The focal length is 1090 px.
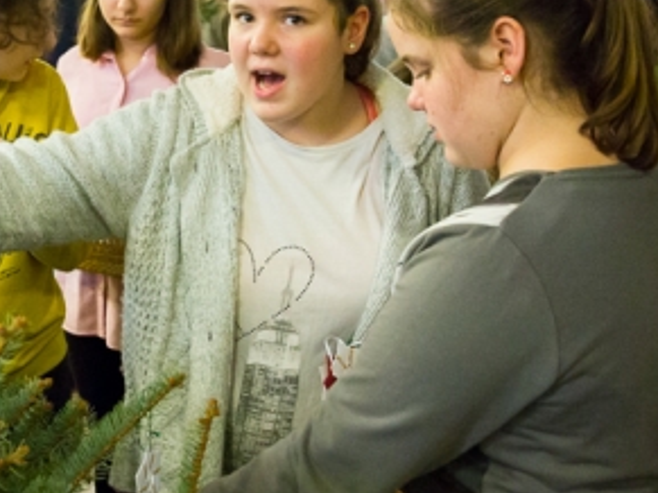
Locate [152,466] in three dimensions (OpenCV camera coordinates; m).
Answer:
(-0.28, 0.35, 1.72)

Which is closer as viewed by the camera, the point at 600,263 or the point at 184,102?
the point at 600,263

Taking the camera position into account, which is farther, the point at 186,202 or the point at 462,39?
the point at 186,202

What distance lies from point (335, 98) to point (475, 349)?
0.73m

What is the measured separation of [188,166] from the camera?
1.76 metres

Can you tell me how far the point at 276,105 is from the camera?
5.72ft

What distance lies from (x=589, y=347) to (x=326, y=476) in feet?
1.06

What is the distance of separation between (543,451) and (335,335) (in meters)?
0.51

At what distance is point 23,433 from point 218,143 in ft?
2.41

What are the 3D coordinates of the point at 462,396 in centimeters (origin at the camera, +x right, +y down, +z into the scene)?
(14, 16, 122)

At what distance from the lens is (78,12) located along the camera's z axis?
4319mm

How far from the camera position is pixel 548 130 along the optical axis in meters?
1.36

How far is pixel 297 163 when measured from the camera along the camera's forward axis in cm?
180

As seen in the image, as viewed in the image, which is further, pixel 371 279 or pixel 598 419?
pixel 371 279

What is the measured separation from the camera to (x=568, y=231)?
126 centimetres

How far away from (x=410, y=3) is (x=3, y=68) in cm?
97

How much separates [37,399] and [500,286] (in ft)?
1.69

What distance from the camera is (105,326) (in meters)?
2.71

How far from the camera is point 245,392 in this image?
175 centimetres

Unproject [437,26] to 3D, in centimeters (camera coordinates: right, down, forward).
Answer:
(13, -27, 137)

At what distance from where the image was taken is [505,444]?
1.30 metres
